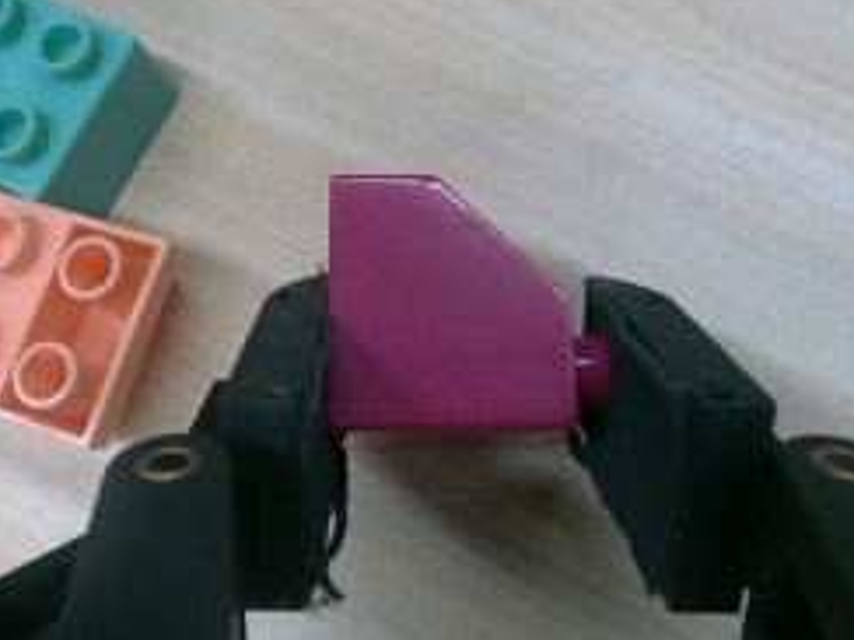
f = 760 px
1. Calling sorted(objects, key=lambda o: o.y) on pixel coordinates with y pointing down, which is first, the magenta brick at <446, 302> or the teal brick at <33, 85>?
The teal brick.
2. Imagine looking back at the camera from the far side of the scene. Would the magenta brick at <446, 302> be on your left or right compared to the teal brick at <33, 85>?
Left.
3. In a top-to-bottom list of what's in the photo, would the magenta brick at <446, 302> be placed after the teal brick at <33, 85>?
Yes.
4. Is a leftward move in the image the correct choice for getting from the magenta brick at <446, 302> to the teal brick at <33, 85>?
Yes.
